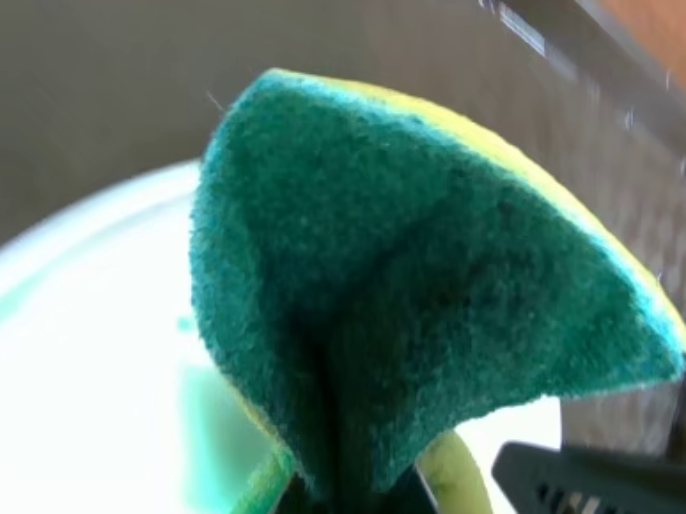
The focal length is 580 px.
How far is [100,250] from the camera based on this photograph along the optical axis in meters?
0.119

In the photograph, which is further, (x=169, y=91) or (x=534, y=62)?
(x=534, y=62)

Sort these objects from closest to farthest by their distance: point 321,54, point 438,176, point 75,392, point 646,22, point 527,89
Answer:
point 438,176 < point 75,392 < point 321,54 < point 527,89 < point 646,22

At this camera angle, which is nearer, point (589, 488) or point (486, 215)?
point (486, 215)

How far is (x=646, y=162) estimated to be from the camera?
0.230 meters

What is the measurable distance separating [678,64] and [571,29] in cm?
8.8

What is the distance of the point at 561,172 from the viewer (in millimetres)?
201

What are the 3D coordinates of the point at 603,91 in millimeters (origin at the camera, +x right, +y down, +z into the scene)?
(95, -61, 209)

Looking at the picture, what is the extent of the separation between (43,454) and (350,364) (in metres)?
0.072

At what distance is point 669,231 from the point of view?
24.5 centimetres

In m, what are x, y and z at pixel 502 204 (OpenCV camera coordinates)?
(0.021, -0.007, 0.076)

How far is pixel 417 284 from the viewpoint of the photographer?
83 mm

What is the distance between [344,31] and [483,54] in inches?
1.97

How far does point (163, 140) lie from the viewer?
127 millimetres

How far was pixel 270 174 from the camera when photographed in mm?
80

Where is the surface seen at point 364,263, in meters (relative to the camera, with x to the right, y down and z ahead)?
(0.003, 0.001, 0.085)

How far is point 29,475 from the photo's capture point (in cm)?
11.6

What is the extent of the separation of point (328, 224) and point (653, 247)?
0.675ft

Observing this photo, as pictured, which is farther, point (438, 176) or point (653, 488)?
point (653, 488)

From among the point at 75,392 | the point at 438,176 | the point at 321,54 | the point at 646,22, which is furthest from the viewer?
the point at 646,22

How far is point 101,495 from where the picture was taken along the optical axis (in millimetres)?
124

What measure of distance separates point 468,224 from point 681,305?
23.0cm

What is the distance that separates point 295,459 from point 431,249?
0.117 feet
